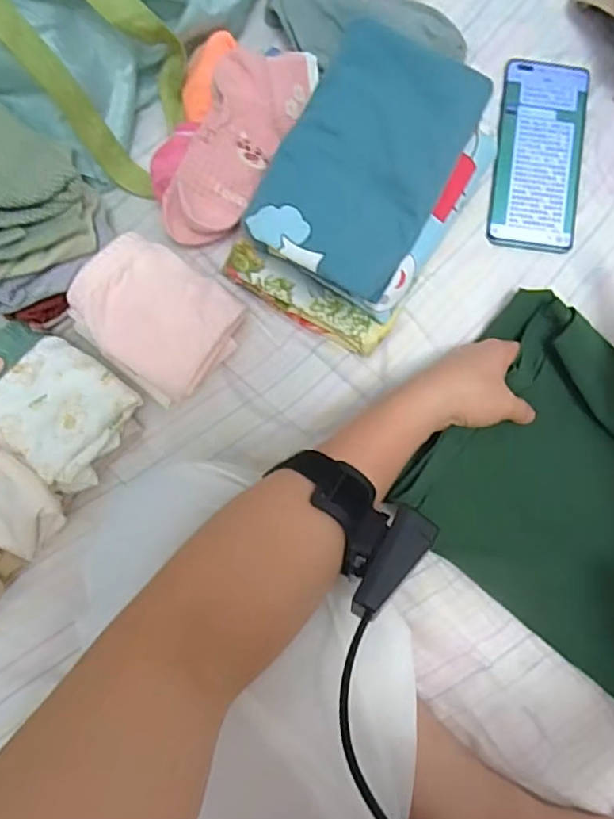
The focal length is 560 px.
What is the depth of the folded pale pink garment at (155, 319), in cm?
41.4
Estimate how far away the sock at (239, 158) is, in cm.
41.9
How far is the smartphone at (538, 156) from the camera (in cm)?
47.4
